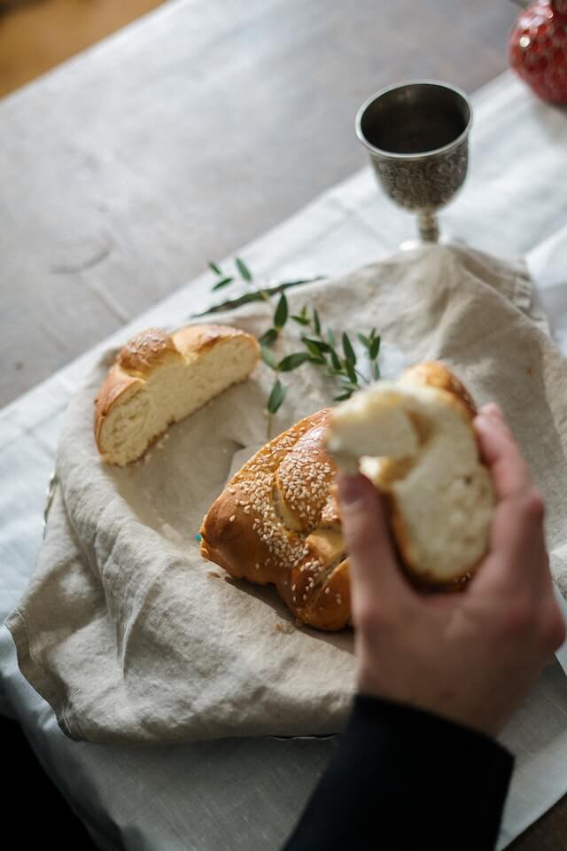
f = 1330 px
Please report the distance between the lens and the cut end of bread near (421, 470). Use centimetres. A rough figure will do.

The distance from the camera to the cut end of bread near (421, 470) is 60 cm.

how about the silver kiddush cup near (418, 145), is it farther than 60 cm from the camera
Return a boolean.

true

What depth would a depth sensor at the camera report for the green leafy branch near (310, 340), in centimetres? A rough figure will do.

The z-distance from the camera to the green leafy branch near (310, 340) is 88 cm.

